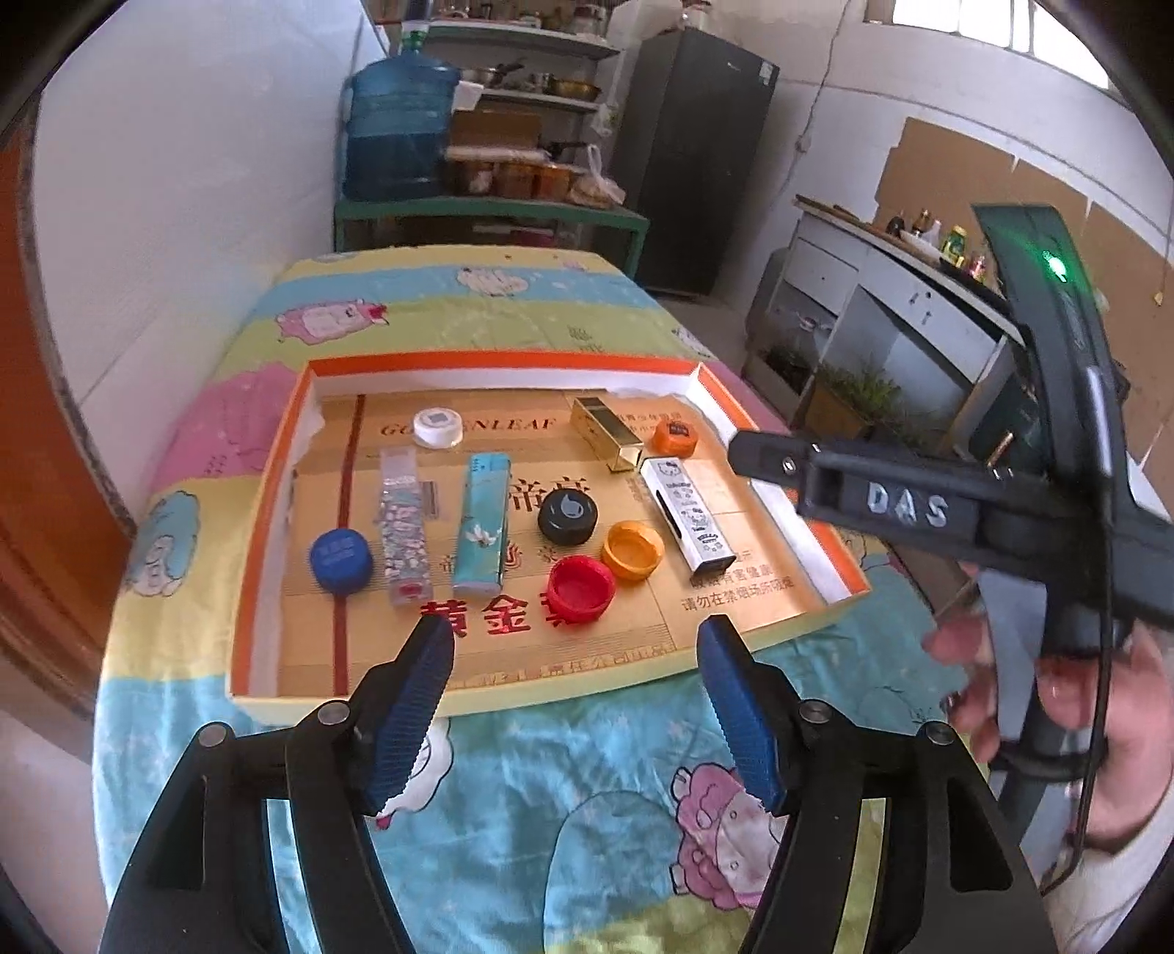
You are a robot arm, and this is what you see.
If the glitter lighter at pixel (402, 525) slid sideways at a constant speed, which way, left or right, would get it out of the photo sooner?
Left.
If this image were displayed mirrored, would the glitter lighter at pixel (402, 525) show up on the left or right half?
Right.
Which side of the red cap at pixel (582, 589), right or left as the camera sees it, would you poke so that it slides farther from the blue cap at pixel (340, 560)?
Left.
